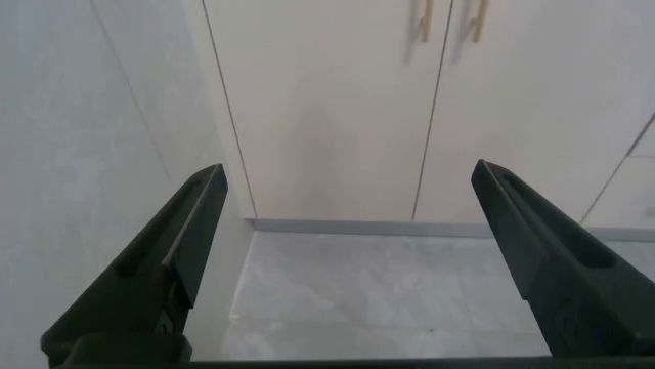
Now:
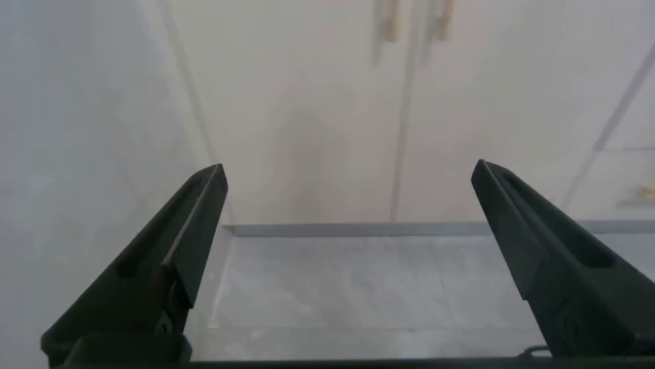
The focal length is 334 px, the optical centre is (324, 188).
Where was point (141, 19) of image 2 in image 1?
[181, 16]
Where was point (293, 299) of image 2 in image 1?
[311, 294]
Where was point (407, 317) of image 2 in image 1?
[425, 317]
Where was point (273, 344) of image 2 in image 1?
[292, 337]
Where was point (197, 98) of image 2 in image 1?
[228, 93]
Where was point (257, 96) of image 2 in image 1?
[287, 93]
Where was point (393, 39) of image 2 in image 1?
[426, 40]
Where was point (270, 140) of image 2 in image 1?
[297, 137]
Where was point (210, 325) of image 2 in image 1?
[230, 315]
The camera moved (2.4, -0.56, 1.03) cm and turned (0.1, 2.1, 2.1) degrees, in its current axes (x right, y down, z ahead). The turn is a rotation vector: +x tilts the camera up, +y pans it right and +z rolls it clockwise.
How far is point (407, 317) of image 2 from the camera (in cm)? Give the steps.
In image 1: (425, 317)
Lens distortion: small
Corrected for the turn = (425, 317) rotated by (-0.1, -2.1, -2.1) degrees = (416, 313)
Disparity in x = 416 - 407 = 9 px, too small to triangulate
Depth by eye ~ 75.3 cm
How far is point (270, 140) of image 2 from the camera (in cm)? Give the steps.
In image 1: (297, 137)
Lens distortion: small
Corrected for the turn = (297, 137) rotated by (-0.1, -2.1, -2.1) degrees = (283, 139)
Disparity in x = 283 - 270 = 13 px
Pixels from centre = 283 - 324 = -41 px
Depth = (focal length * move right - pixels from centre * move ahead) / disparity = (334 * 2.4 - (-41) * 1.03) / 13 = (801.6 - (-42.23)) / 13 = 843.83 / 13 = 64.9 cm
